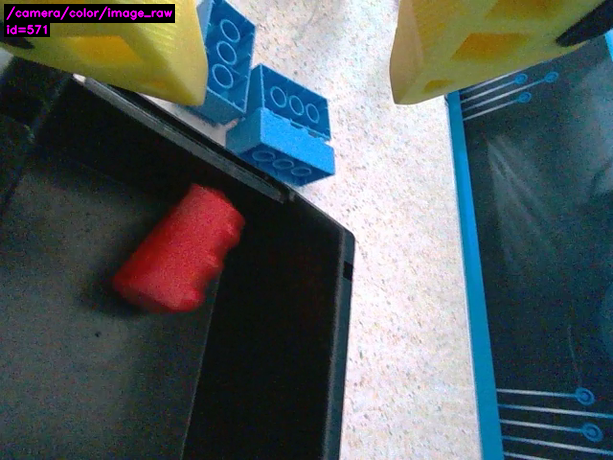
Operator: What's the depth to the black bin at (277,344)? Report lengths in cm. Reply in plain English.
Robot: Roughly 14.4 centimetres.
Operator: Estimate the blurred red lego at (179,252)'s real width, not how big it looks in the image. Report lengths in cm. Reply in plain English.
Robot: Roughly 3.1 centimetres.
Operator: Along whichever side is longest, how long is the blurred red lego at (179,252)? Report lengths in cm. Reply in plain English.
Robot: 5.4 centimetres, roughly.
